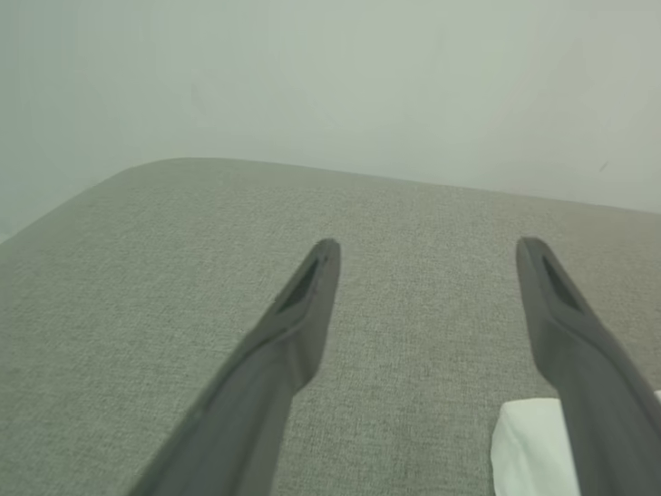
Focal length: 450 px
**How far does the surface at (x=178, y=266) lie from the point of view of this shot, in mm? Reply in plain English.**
The estimated depth of the surface at (x=178, y=266) from the camera is 328 mm.

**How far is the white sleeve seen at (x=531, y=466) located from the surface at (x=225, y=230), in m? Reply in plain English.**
From the white sleeve seen at (x=531, y=466) to the surface at (x=225, y=230) it is 0.268 m.

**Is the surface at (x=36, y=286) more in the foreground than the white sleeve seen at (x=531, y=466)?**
no

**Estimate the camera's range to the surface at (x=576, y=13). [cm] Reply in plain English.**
In this image, the depth of the surface at (x=576, y=13) is roughly 46.9 cm.

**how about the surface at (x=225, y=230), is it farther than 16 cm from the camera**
yes

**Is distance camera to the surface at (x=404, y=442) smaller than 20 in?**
yes

